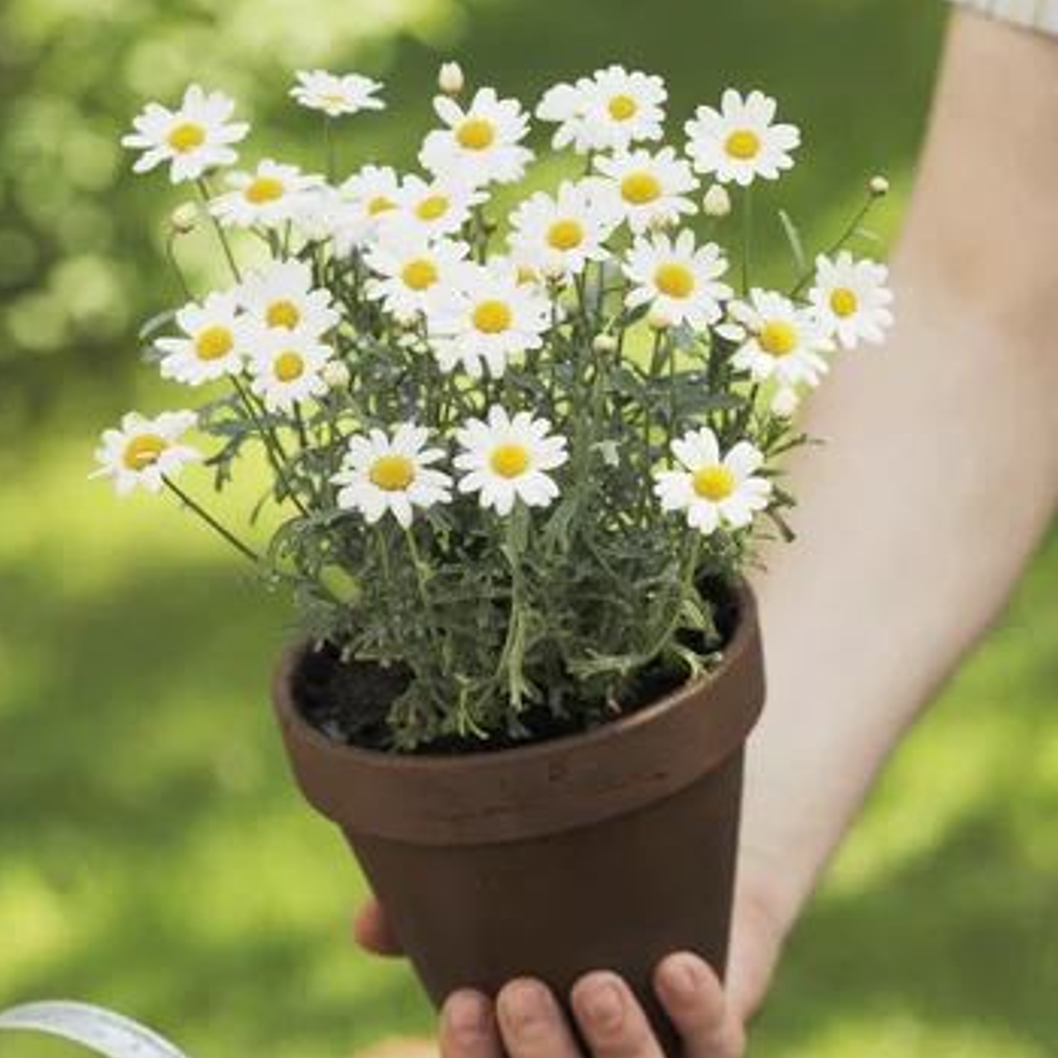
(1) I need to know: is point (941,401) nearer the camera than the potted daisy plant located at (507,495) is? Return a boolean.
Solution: false
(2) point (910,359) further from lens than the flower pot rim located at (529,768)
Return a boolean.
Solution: true
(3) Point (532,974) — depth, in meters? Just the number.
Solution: 1.228
